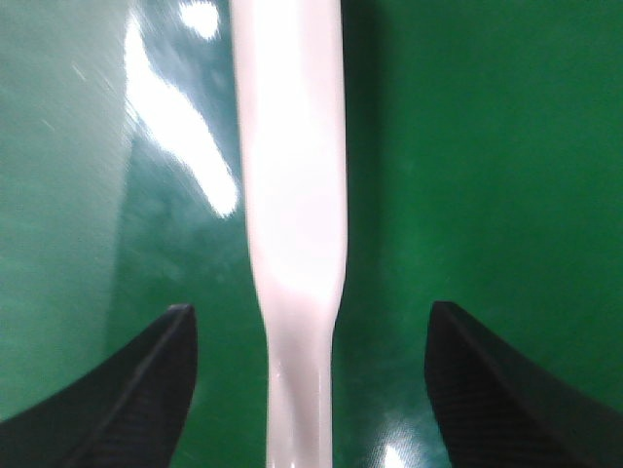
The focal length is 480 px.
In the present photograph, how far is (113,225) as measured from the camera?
0.253 m

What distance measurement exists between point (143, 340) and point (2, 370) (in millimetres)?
218

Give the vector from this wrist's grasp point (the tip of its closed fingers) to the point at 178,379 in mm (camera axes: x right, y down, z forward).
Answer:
(-28, 5, -17)

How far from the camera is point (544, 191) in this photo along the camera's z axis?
23.5 centimetres

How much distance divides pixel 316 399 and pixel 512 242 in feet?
0.405

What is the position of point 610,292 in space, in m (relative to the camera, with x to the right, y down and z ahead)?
(0.146, 0.036, 0.236)

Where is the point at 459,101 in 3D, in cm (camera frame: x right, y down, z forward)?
(7.3, -5.7, 23.6)

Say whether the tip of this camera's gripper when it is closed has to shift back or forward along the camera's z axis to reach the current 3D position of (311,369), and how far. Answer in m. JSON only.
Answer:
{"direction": "forward", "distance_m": 0.068}

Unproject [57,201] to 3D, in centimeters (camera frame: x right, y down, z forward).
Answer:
(-13.2, -0.9, 25.4)

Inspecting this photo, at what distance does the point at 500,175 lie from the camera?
0.236m

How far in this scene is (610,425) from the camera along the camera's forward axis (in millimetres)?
67

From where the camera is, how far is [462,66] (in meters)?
0.236

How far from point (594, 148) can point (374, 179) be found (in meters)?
0.106

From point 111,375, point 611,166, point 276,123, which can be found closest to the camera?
point 111,375

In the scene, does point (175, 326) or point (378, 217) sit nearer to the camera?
point (175, 326)

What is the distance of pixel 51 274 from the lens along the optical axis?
0.839ft

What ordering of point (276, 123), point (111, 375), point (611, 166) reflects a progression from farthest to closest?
point (611, 166), point (276, 123), point (111, 375)

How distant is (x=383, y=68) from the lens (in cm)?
23.7

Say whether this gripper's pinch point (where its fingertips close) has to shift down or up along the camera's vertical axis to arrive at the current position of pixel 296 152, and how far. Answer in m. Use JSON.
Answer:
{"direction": "up", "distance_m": 0.056}

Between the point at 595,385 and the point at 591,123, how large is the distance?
128 millimetres

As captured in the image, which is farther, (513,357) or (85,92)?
(85,92)

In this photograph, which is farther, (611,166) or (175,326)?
(611,166)

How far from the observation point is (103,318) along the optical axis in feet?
0.836

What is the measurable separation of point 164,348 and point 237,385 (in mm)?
169

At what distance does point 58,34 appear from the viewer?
24.9 cm

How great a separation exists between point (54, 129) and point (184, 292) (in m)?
0.108

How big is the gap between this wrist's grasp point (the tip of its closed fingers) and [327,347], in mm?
75
